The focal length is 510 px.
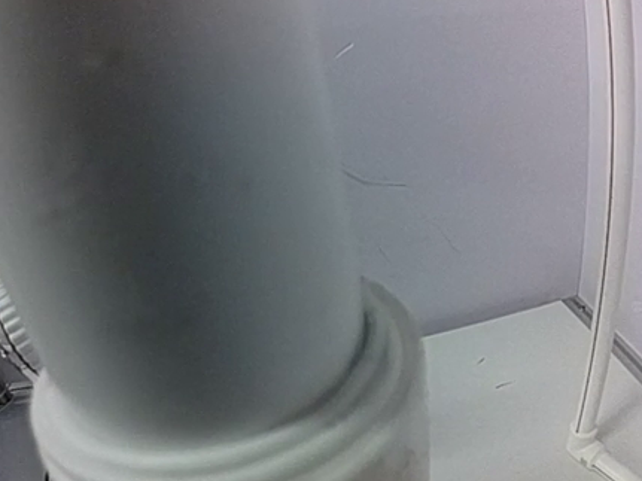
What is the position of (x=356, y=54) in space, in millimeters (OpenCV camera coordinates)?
(48, -246, 650)

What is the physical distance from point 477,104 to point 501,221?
19.3 cm

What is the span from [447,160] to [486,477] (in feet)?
1.439

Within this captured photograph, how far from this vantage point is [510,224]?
79.0 cm

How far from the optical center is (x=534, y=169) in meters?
0.759

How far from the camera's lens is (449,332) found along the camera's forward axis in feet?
2.678

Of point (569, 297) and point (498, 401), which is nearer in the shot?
point (498, 401)

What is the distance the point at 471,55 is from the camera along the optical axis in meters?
0.673

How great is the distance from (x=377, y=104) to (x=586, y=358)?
0.485 metres

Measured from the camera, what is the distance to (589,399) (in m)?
0.494

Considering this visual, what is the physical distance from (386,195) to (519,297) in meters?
0.321

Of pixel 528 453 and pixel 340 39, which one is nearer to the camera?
pixel 528 453

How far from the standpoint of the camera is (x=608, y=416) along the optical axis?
0.582m

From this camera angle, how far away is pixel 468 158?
28.85 inches

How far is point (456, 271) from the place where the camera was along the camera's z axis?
2.637 ft

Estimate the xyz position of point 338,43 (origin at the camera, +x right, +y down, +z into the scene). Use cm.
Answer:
(2.4, -25.7, 64.0)

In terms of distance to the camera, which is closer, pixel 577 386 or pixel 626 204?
pixel 626 204

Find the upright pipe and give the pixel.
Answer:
(188, 192)
